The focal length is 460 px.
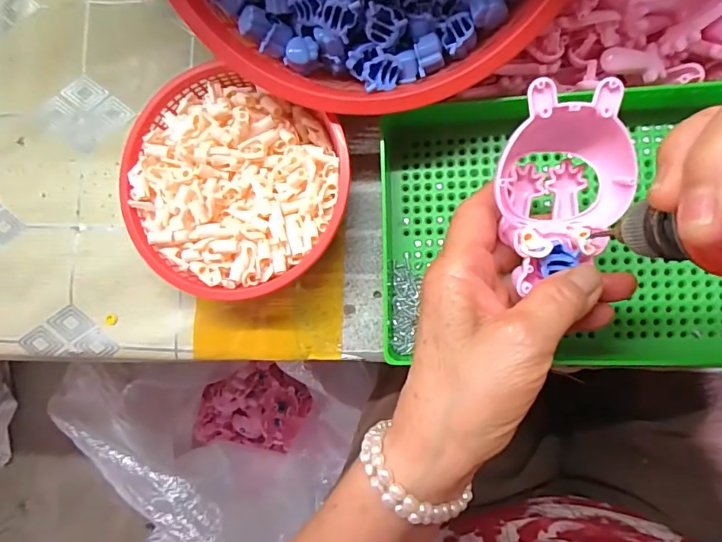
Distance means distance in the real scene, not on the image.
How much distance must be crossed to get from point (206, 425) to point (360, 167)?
2.274ft

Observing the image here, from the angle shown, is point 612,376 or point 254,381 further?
point 254,381

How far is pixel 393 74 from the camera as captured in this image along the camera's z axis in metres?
0.246

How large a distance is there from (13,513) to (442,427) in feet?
4.447

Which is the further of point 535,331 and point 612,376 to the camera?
point 612,376

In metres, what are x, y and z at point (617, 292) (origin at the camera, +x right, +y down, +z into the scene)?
(0.121, 0.010, 0.216)

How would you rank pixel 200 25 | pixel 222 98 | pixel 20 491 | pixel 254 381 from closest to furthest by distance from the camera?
pixel 200 25
pixel 222 98
pixel 254 381
pixel 20 491

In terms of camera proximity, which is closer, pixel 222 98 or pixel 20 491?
pixel 222 98

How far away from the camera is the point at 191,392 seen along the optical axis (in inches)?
27.38

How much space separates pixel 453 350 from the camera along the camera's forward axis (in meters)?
0.189

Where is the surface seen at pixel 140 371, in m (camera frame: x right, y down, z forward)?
(-0.270, 0.123, 0.562)

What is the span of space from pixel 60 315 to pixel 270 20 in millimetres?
247

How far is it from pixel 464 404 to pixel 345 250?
0.145m

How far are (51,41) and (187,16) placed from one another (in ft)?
0.606

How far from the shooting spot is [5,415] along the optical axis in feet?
3.483

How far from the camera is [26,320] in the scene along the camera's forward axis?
0.328m

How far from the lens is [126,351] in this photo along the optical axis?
1.041 ft

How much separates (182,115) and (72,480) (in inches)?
46.97

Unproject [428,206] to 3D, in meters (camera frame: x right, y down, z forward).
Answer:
(0.042, -0.040, 0.284)

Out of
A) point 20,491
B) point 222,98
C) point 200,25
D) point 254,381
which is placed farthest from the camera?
point 20,491

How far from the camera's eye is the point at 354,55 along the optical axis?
244 mm

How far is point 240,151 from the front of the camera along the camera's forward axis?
272 mm

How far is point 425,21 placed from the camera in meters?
0.241
